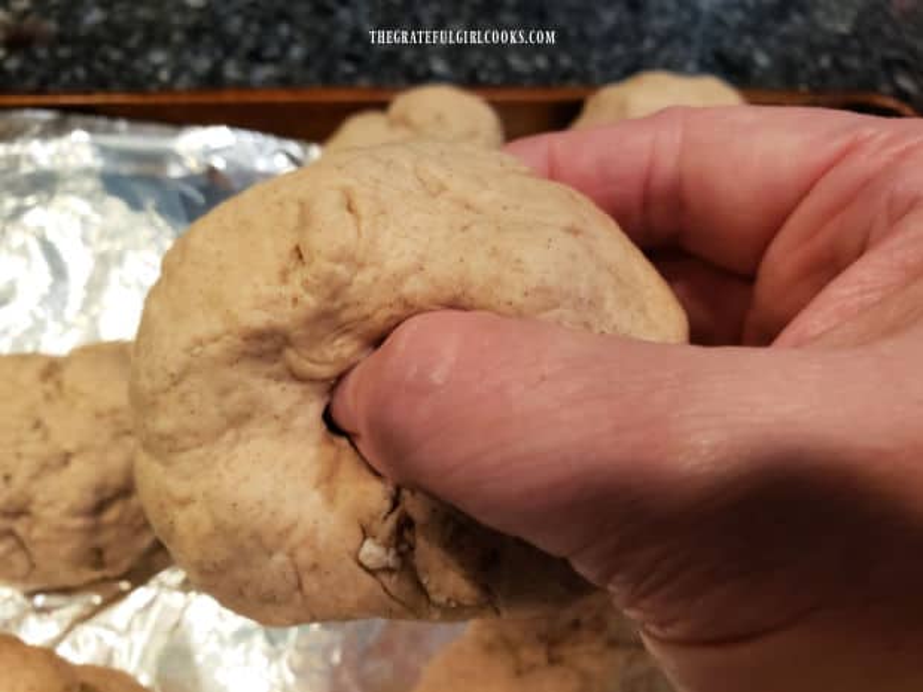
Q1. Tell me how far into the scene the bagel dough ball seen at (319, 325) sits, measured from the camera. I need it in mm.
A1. 180 mm

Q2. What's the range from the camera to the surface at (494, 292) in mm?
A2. 182 mm

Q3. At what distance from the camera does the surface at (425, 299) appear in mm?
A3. 181 mm

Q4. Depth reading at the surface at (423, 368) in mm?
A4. 163 mm

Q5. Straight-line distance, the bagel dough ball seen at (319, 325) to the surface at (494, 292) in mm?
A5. 24 mm

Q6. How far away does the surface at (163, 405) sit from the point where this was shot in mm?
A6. 184 mm

